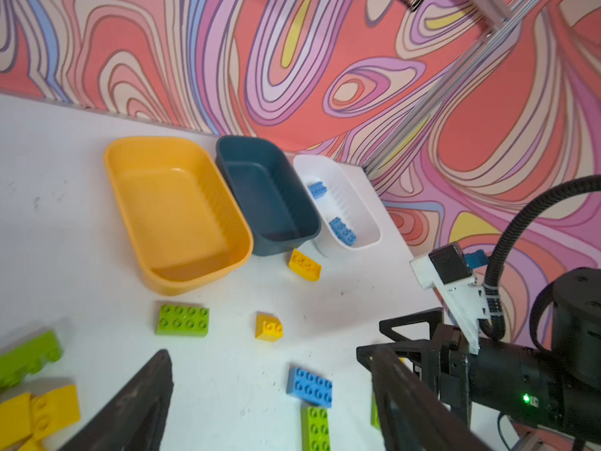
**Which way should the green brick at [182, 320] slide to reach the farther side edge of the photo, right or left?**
right

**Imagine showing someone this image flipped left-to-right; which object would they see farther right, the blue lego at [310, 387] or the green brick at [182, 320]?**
the green brick

